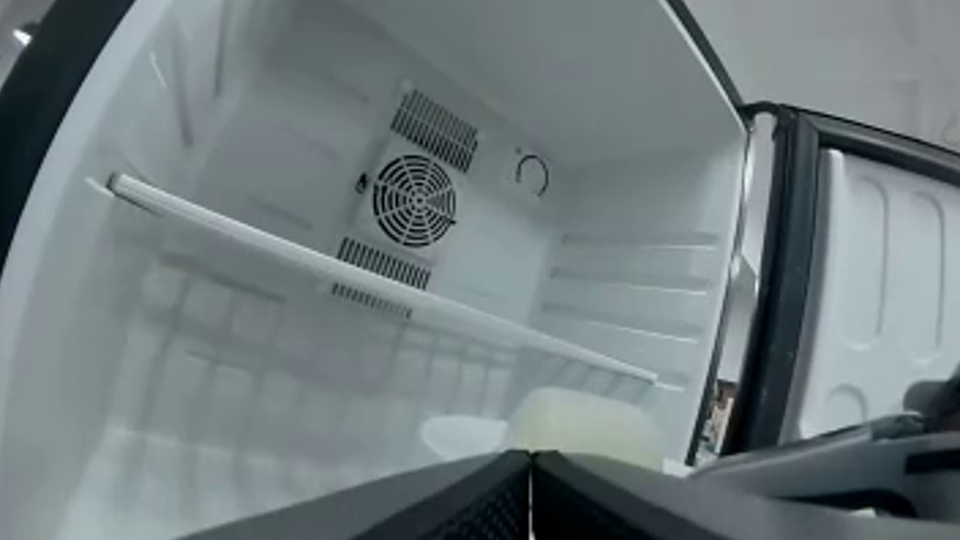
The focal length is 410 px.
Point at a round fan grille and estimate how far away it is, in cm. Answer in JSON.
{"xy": [410, 195], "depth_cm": 35.6}
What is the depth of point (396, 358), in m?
0.36
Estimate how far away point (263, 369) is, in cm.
28.0
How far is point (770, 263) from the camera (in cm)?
29.3
